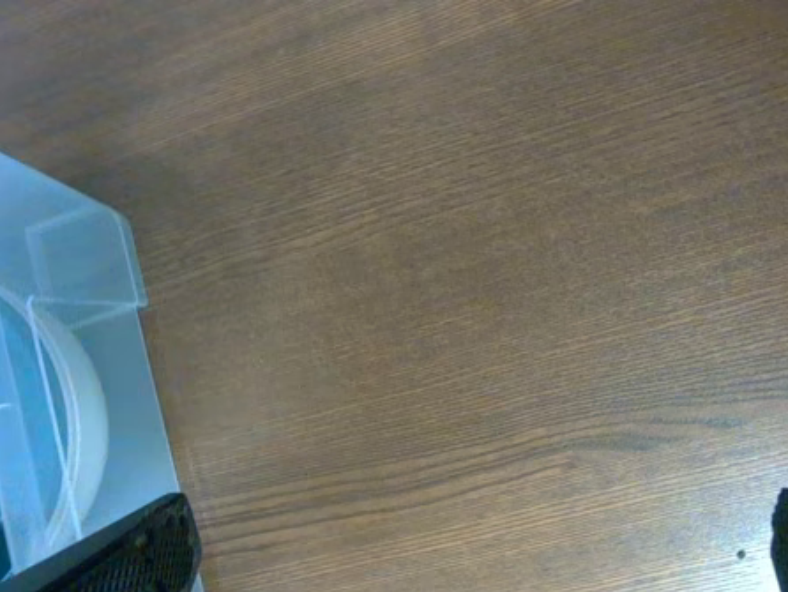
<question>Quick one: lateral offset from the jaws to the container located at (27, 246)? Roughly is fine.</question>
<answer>That's 9 inches to the left.</answer>
